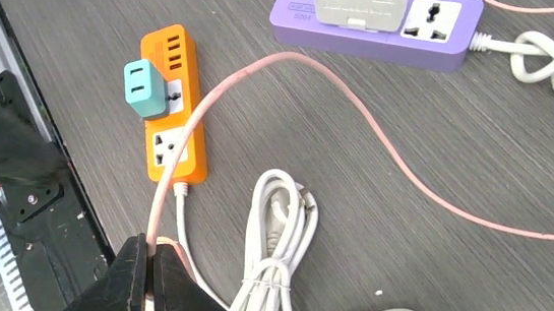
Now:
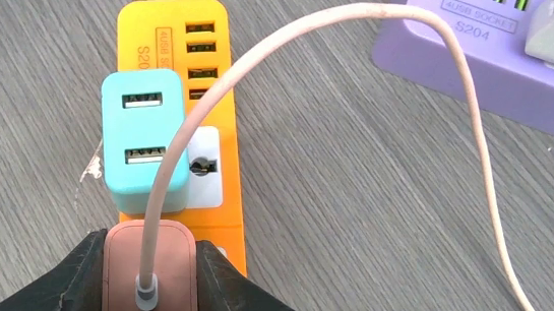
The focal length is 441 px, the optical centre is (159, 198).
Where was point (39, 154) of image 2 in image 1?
[122, 110]
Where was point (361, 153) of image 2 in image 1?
[265, 87]
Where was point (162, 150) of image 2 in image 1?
[140, 92]
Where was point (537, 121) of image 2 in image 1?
[356, 54]
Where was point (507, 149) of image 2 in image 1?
[345, 72]
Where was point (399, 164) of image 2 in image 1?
[285, 88]
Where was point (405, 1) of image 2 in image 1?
[273, 8]
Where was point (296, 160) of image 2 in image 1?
[233, 95]
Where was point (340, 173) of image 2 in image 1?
[254, 98]
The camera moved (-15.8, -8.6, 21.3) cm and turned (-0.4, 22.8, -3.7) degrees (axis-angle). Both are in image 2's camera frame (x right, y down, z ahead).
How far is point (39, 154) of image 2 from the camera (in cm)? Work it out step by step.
Same point in image 1: (122, 110)
Lens distortion: small
With the camera's turn undone = (122, 110) rotated by (0.4, -22.8, 3.7) degrees = (-65, 87)
Disparity in x = -65 - 39 = -104 px
Pixels from centre = -65 - 159 = -224 px
Depth = (focal length * move right - pixels from centre * move ahead) / disparity = (441 * (-15.8) - (-224) * 21.3) / (-104) = (-6967.8 - (-4771.2)) / (-104) = -2196.6 / (-104) = 21.1 cm
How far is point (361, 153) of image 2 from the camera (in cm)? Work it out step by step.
Same point in image 1: (265, 87)
Lens distortion: small
With the camera's turn undone = (265, 87) rotated by (0.4, -22.8, 3.7) degrees = (94, 87)
Disparity in x = 94 - 361 = -267 px
Pixels from centre = 94 - 159 = -65 px
Depth = (focal length * move right - pixels from centre * move ahead) / disparity = (441 * (-15.8) - (-65) * 21.3) / (-267) = (-6967.8 - (-1384.5)) / (-267) = -5583.3 / (-267) = 20.9 cm
